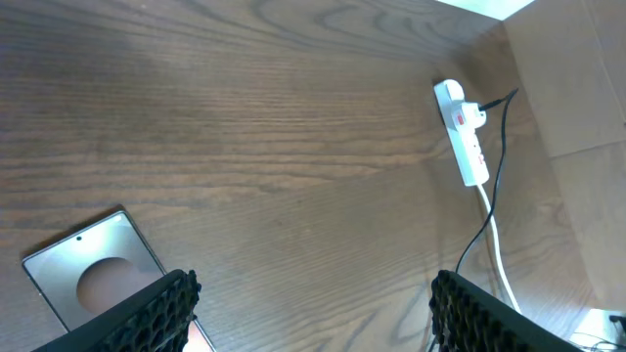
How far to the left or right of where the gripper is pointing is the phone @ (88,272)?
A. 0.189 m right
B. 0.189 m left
B. 0.189 m left
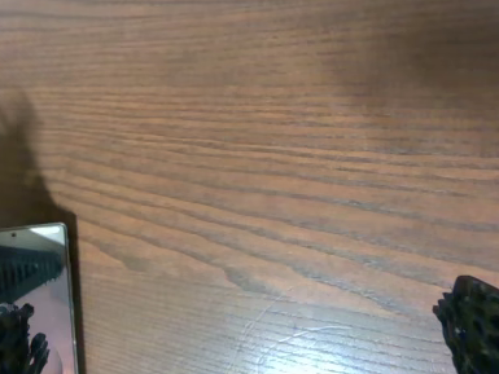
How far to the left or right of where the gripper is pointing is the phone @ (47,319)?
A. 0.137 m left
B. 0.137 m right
A. 0.137 m left
